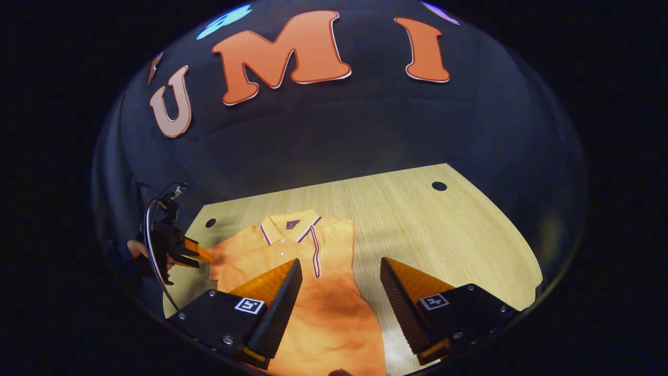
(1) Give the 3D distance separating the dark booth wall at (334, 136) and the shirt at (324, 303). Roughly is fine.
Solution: approx. 18 inches
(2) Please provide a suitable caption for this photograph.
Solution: A robotic gripper is positioned over a collared garment laid out on a wooden table.
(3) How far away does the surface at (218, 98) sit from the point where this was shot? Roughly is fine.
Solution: approx. 12 inches
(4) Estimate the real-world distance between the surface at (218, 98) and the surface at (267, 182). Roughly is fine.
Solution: approx. 14 inches
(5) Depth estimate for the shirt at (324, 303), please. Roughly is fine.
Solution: approx. 9 inches
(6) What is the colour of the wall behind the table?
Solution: The wall behind the table is black or very dark.
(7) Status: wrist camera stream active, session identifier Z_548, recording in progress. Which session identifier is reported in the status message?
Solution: Z_548
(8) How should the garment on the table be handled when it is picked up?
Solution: It should be grasped gently by the fabric and lifted slowly so that it does not snag or crease.
